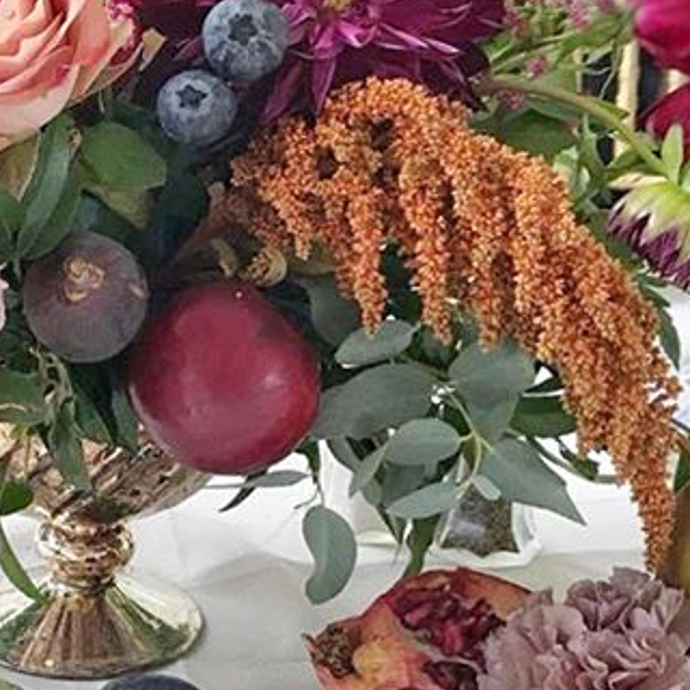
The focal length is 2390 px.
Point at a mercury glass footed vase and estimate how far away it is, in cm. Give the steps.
Position in the image: (78, 561)
Opposite edges: (37, 438), (113, 675)
Apparent size = √((113 − 37)² + (675 − 438)²) = 249 px
Actual size ≈ 8.9 cm
Distance = focal length × actual size / apparent size = 2390 × 8.9 / 249 = 85.4 cm
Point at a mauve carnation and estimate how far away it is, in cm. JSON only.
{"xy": [602, 667], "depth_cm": 70.0}
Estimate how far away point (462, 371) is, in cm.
71.9
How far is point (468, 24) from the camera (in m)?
0.729
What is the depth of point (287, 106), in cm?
70.4
